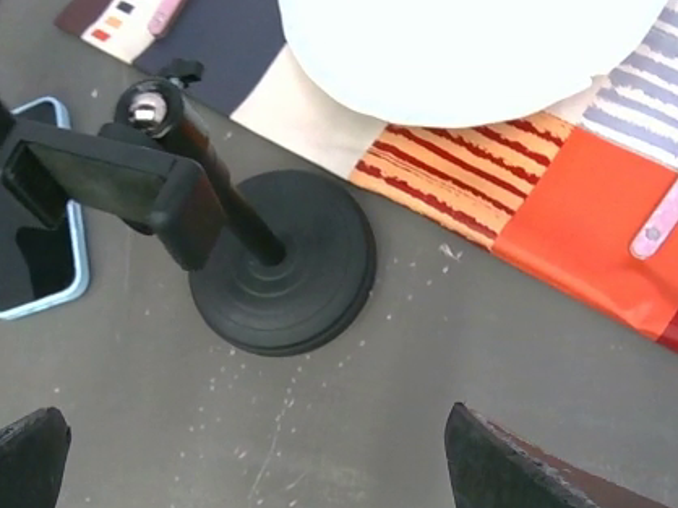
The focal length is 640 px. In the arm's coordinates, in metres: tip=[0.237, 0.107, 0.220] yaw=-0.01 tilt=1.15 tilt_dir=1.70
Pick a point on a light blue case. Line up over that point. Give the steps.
Light blue case: pixel (80, 286)
Going straight down, the gripper lands at: (375, 465)
Gap right in the image ~ -0.182 m
Gap up in the image ~ 0.115 m
Image right, in the arm's axes = (cos(yaw), sin(yaw)) = (cos(-0.01), sin(-0.01)) = (1.000, -0.010)
Image up, in the arm's axes = (-sin(yaw), cos(yaw)) = (0.010, 1.000)
Move = gap right * image right + gap up * image up = -0.182 * (1.000, -0.010) + 0.115 * (0.010, 1.000) = (-0.181, 0.117) m
Target = tip + move = (0.237, 0.107) + (-0.181, 0.117) = (0.056, 0.224) m
Distance to move = sqrt((-0.181)**2 + 0.117**2) = 0.216 m
Lined up already (within 0.02 m)? 0.216 >= 0.02, so no
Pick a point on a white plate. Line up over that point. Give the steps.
White plate: pixel (419, 31)
Going straight down, the gripper lands at: (375, 465)
Gap right in the image ~ 0.040 m
Gap up in the image ~ 0.242 m
Image right, in the arm's axes = (cos(yaw), sin(yaw)) = (cos(-0.01), sin(-0.01)) = (1.000, -0.010)
Image up, in the arm's axes = (-sin(yaw), cos(yaw)) = (0.010, 1.000)
Move = gap right * image right + gap up * image up = 0.040 * (1.000, -0.010) + 0.242 * (0.010, 1.000) = (0.042, 0.242) m
Target = tip + move = (0.237, 0.107) + (0.042, 0.242) = (0.279, 0.349) m
Distance to move = sqrt(0.042**2 + 0.242**2) = 0.246 m
Lined up already (within 0.02 m)? 0.246 >= 0.02, so no
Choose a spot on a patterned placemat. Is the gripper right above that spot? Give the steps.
Patterned placemat: pixel (552, 189)
Going straight down, the gripper lands at: (375, 465)
Gap right in the image ~ 0.103 m
Gap up in the image ~ 0.144 m
Image right, in the arm's axes = (cos(yaw), sin(yaw)) = (cos(-0.01), sin(-0.01)) = (1.000, -0.010)
Image up, in the arm's axes = (-sin(yaw), cos(yaw)) = (0.010, 1.000)
Move = gap right * image right + gap up * image up = 0.103 * (1.000, -0.010) + 0.144 * (0.010, 1.000) = (0.104, 0.143) m
Target = tip + move = (0.237, 0.107) + (0.104, 0.143) = (0.341, 0.250) m
Distance to move = sqrt(0.104**2 + 0.143**2) = 0.177 m
Lined up (within 0.02 m)? 0.177 >= 0.02, so no
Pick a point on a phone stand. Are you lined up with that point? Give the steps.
Phone stand: pixel (281, 283)
Going straight down, the gripper lands at: (375, 465)
Gap right in the image ~ -0.046 m
Gap up in the image ~ 0.102 m
Image right, in the arm's axes = (cos(yaw), sin(yaw)) = (cos(-0.01), sin(-0.01)) = (1.000, -0.010)
Image up, in the arm's axes = (-sin(yaw), cos(yaw)) = (0.010, 1.000)
Move = gap right * image right + gap up * image up = -0.046 * (1.000, -0.010) + 0.102 * (0.010, 1.000) = (-0.045, 0.102) m
Target = tip + move = (0.237, 0.107) + (-0.045, 0.102) = (0.192, 0.209) m
Distance to move = sqrt((-0.045)**2 + 0.102**2) = 0.111 m
Lined up (within 0.02 m)? 0.111 >= 0.02, so no
